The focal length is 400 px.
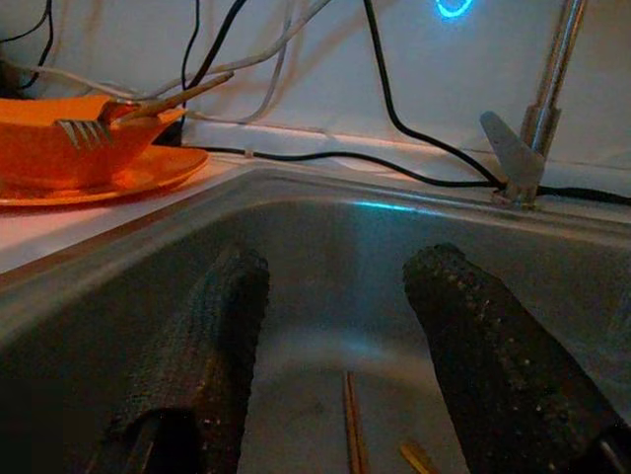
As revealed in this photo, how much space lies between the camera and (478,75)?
38.2cm

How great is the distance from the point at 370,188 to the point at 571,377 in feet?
1.080

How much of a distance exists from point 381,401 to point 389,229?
159 mm

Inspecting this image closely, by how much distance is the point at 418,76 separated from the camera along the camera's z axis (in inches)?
15.77

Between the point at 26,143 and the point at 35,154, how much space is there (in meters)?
0.012

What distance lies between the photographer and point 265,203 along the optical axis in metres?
0.347

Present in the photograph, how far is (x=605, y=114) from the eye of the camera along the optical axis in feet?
1.204

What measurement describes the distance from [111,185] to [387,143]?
27.9 cm

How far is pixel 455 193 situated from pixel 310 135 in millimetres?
178

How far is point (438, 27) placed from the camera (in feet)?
1.242

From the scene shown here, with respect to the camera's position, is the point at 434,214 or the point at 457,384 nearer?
the point at 457,384

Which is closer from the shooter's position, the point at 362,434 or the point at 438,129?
the point at 362,434

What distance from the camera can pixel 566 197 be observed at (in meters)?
0.390

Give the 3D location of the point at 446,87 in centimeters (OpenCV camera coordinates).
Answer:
(13.4, -14.6, 39.6)

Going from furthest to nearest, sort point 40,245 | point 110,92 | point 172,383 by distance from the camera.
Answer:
1. point 110,92
2. point 40,245
3. point 172,383

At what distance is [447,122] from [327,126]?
133 mm

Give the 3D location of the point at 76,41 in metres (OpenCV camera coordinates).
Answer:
(-0.321, -0.256, 0.526)

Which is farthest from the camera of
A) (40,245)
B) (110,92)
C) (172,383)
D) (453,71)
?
(110,92)

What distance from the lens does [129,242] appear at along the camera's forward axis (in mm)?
244

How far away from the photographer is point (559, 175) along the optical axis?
0.394 m

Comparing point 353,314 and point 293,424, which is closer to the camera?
point 293,424

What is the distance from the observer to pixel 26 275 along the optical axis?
0.637 ft

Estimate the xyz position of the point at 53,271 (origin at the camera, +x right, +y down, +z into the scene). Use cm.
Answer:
(-13.5, 2.0, 20.2)
